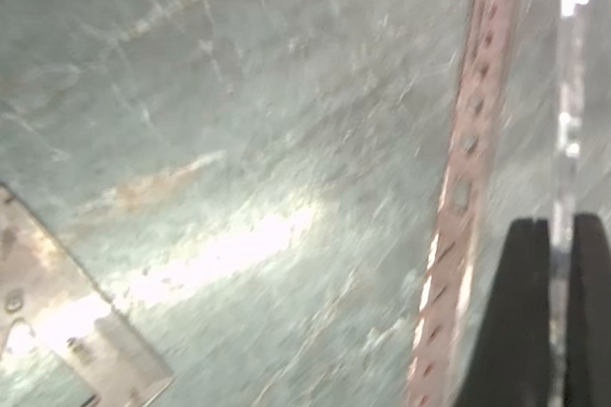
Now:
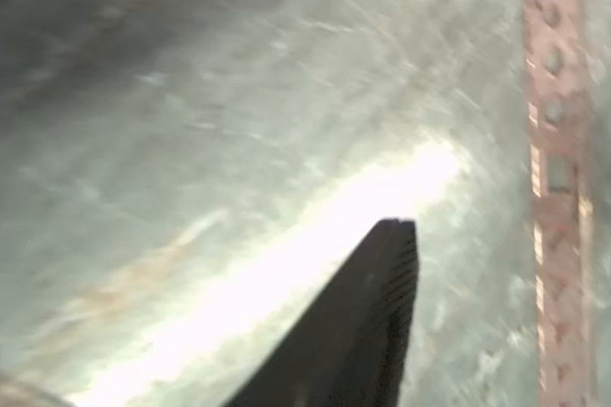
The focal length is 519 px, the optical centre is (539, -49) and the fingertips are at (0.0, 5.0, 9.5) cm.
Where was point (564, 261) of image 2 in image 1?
[450, 270]
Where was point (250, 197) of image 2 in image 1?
[242, 148]
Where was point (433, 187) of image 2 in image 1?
[367, 178]
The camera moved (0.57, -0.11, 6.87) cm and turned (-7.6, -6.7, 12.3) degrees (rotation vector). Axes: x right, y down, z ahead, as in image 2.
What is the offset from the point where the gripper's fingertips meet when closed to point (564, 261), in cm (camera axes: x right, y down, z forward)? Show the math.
Match in image 1: (450, 270)
Lens distortion: small
Corrected for the turn = (450, 270) rotated by (7.6, 6.7, -12.3) degrees = (573, 185)
Parallax in y = 185 - 261 = -76 px
Pixels from centre = 185 - (-49) = 234 px
Depth = (focal length * move down - pixels from centre * move ahead) / parallax = (519 * (-0.11) - 234 * 6.87) / (-76) = (-57.09 - 1607.58) / (-76) = -1664.67 / (-76) = 21.9 cm
Right of the camera ~ 1.0 cm
Down from the camera ~ 12.2 cm
Offset = (right, down, depth) - fingertips = (1.0, 12.2, 21.9) - (0.0, 5.0, 9.5) = (1.0, 7.2, 12.4) cm
Between the fingers? no
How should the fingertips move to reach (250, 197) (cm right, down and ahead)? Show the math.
Match in image 1: (242, 148)
Lens distortion: small
Corrected for the turn = (242, 148) rotated by (7.6, 6.7, -12.3) degrees = (365, 111)
Parallax in x = 365 - 250 = 115 px
Pixels from centre = 365 - 539 = -174 px
Depth = (focal length * move right - pixels from centre * move ahead) / parallax = (519 * 0.57 - (-174) * 6.87) / 115 = (295.83 - (-1195.38)) / 115 = 1491.21 / 115 = 13.0 cm
Right of the camera ~ -7.3 cm
Down from the camera ~ 5.8 cm
Offset = (right, down, depth) - fingertips = (-7.3, 5.8, 13.0) - (0.0, 5.0, 9.5) = (-7.3, 0.8, 3.5) cm
Between the fingers? no
